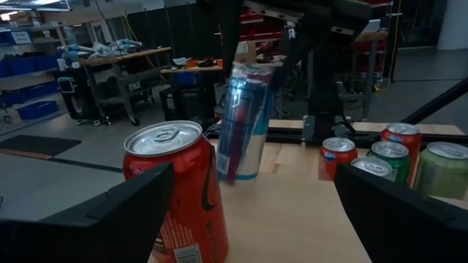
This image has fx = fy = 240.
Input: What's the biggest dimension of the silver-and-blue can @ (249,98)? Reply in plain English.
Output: around 12.8 centimeters
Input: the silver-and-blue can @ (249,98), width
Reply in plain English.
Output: Approximately 5.1 centimeters.
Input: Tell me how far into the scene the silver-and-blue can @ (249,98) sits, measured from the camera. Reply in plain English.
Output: About 23.9 centimeters from the camera.
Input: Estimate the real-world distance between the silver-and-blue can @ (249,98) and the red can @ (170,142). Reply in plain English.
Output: Around 10.7 centimeters.
